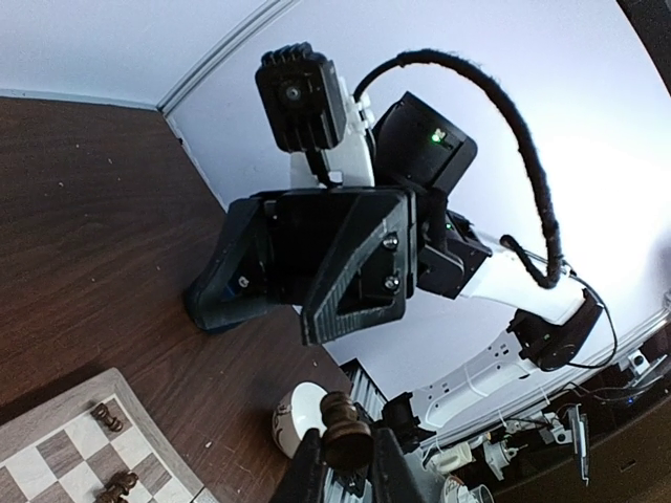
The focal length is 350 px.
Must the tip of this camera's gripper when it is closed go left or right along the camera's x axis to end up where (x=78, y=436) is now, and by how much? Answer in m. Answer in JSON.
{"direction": "left", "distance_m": 0.214}

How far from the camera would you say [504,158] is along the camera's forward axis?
59.8 centimetres

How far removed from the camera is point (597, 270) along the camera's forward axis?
60.9 centimetres

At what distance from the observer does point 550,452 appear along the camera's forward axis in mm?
2506

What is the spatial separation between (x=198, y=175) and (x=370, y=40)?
42.4 centimetres

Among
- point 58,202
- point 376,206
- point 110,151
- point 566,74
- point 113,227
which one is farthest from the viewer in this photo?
point 566,74

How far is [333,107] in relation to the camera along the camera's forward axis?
0.158 m

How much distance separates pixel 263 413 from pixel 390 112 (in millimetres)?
402

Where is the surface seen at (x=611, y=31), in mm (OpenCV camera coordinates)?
(558, -481, 480)

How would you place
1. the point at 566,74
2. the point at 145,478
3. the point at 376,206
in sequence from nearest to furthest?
1. the point at 376,206
2. the point at 145,478
3. the point at 566,74

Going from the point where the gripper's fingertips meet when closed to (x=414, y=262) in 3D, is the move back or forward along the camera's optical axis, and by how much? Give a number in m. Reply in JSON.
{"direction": "forward", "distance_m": 0.112}

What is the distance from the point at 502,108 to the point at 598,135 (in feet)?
2.114

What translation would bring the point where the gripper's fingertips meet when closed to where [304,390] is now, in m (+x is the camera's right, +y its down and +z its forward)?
(-0.055, 0.120, 0.361)

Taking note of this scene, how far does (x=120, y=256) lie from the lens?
1.227ft

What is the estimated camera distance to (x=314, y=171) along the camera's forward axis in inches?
7.62

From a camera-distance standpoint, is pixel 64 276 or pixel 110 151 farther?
pixel 110 151

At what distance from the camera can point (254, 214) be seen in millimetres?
175

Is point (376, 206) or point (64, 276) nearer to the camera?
point (376, 206)

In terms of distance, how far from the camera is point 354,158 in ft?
0.631

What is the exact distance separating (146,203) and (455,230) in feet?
1.407

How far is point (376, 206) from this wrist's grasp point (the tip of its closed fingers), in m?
0.107

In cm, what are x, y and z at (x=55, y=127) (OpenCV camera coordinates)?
(-40.2, -18.7, 35.1)

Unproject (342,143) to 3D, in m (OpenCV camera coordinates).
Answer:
(-0.001, -0.065, 0.185)

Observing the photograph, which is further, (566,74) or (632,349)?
(632,349)

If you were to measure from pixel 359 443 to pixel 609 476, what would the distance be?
3.218 meters

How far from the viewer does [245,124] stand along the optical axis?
0.666 meters

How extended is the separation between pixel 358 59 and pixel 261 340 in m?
0.537
